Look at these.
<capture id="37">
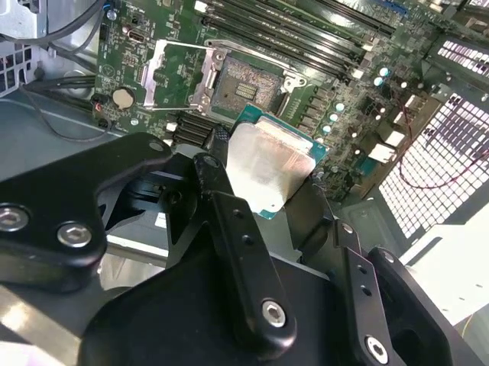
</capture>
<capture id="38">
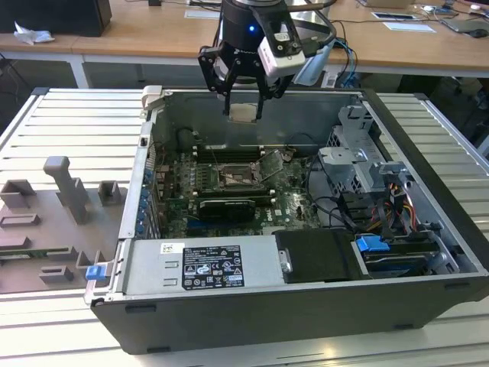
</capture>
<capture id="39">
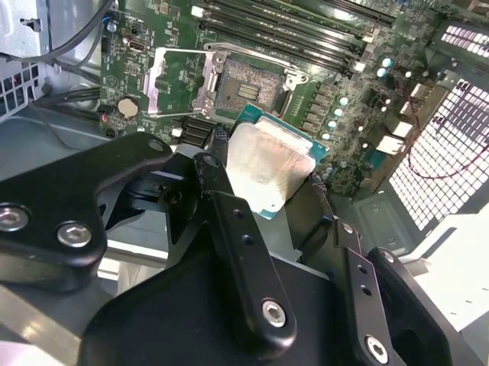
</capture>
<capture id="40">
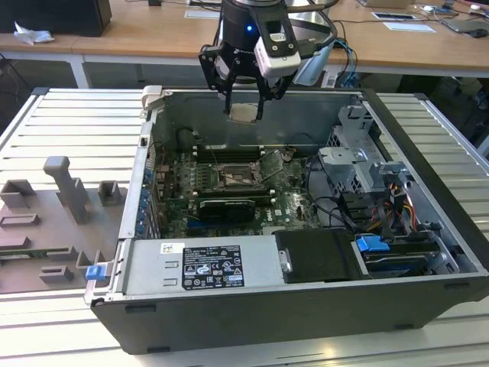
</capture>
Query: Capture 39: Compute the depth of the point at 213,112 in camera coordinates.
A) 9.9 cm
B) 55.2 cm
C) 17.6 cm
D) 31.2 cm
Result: D
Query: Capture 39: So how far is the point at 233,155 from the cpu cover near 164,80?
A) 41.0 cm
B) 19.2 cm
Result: B
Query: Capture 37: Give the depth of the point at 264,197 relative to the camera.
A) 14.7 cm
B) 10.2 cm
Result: A
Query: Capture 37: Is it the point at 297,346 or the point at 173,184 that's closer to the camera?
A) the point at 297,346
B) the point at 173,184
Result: A
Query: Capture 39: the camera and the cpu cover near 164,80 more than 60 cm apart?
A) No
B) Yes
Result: A
